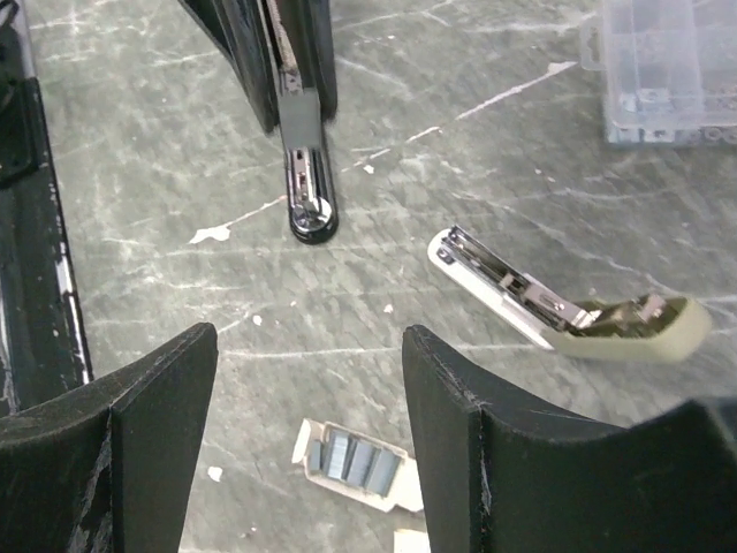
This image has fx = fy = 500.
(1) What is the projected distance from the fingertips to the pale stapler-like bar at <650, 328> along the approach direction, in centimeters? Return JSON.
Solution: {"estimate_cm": 3.7}
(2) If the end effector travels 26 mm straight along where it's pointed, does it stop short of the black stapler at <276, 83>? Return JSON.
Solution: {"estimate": true}
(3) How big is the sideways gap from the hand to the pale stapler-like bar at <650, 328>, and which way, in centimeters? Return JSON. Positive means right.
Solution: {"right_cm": 14.2}
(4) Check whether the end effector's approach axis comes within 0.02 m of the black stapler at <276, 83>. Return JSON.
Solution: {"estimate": false}
